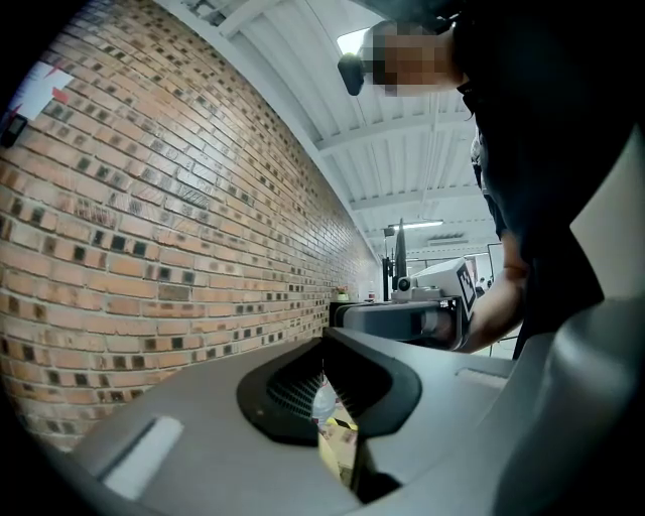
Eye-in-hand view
The actual distance between the surface at column 293, row 258 and the surface at column 254, row 198 is close to 50 centimetres.
Along the camera's viewing axis, the surface at column 422, row 220 is 367 centimetres out.
Weighing the surface at column 414, row 265 against the surface at column 298, row 260 for camera distance, the nearer is the surface at column 298, row 260.
